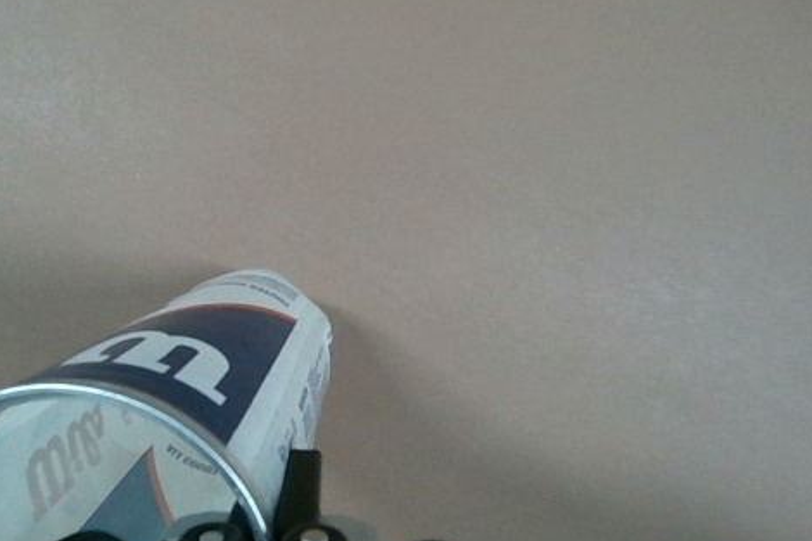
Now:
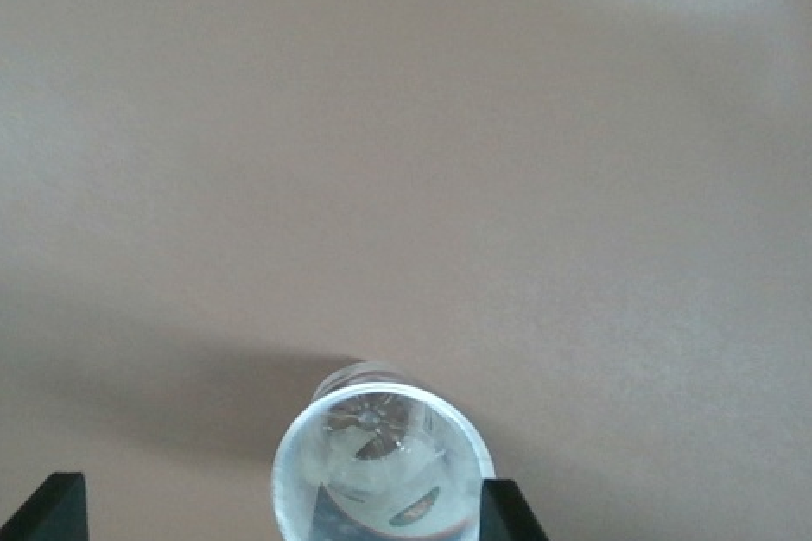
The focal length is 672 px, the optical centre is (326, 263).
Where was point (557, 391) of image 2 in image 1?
[564, 318]
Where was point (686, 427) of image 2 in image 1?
[722, 366]
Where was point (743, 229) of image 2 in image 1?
[805, 124]
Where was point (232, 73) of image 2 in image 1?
out of view
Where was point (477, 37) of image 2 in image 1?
out of view
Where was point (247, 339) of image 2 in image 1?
[185, 245]
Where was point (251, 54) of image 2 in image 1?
out of view
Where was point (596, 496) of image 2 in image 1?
[608, 447]
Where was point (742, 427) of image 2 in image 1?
[790, 368]
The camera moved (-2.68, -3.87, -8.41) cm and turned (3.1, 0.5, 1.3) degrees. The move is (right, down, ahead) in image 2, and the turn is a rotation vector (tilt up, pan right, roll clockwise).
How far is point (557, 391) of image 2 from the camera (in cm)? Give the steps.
In image 1: (564, 318)
Lens distortion: small
Corrected for the turn = (564, 318) rotated by (-3.1, -0.5, -1.3) degrees = (560, 349)
Shift in y = 349 - 391 = -42 px
Pixels from centre = 349 - 263 = 86 px
Depth = (focal length * move down - pixels from centre * move ahead) / shift = (672 * (-3.87) - 86 * (-8.41)) / (-42) = (-2600.64 - (-723.26)) / (-42) = -1877.38 / (-42) = 44.7 cm
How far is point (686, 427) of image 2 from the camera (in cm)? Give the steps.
In image 1: (722, 366)
Lens distortion: small
Corrected for the turn = (722, 366) rotated by (-3.1, -0.5, -1.3) degrees = (720, 394)
Shift in x = 720 - 686 = 34 px
Pixels from centre = 720 - 326 = 394 px
Depth = (focal length * move right - pixels from centre * move ahead) / shift = (672 * (-2.68) - 394 * (-8.41)) / 34 = (-1800.96 - (-3313.54)) / 34 = 1512.58 / 34 = 44.5 cm
